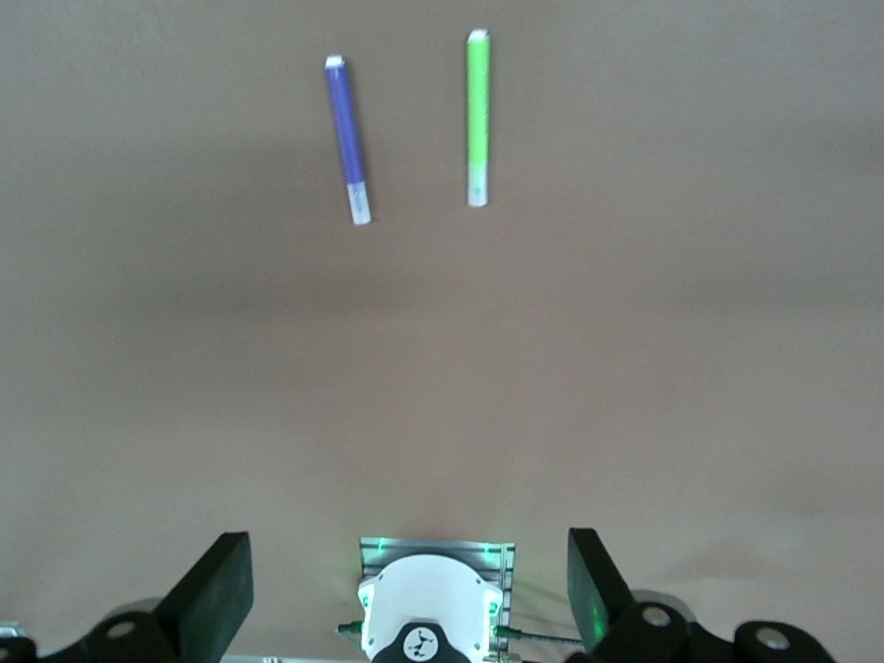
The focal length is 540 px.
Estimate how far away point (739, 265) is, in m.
0.48
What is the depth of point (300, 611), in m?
0.74
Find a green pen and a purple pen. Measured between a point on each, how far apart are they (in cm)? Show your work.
Green pen: at (479, 40), depth ≈ 40.2 cm
Purple pen: at (336, 68), depth ≈ 41.7 cm
Difference across the image ≈ 11.2 cm
Depth difference = 41.7 - 40.2 = 1.5 cm
Distance = √(difference across the image² + depth difference²) = √(11.2² + 1.5²) = 11.3 cm
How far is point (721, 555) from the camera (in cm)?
65.4
